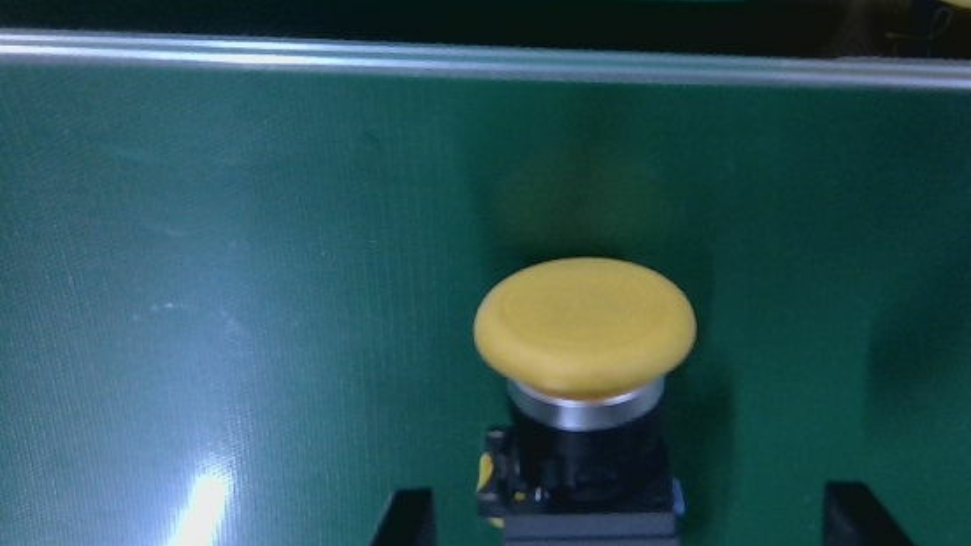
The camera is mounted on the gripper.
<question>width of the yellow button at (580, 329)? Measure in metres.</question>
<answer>~0.037 metres</answer>
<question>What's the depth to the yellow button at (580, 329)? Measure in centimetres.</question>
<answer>~13.6 centimetres</answer>
